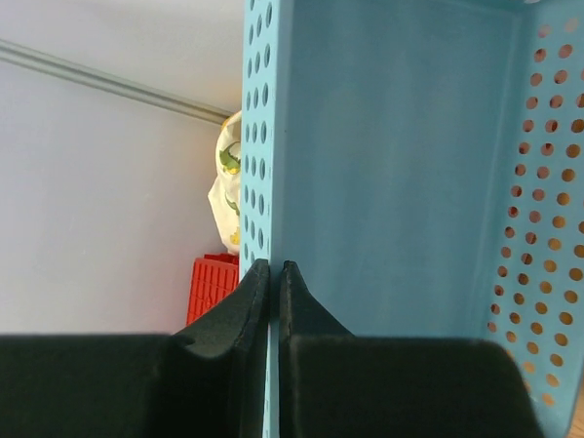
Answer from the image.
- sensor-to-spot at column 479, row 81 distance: 23.7 centimetres
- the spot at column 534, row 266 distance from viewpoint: 24.1 centimetres
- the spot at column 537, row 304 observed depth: 24.5 centimetres
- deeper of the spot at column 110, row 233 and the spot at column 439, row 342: The spot at column 110, row 233
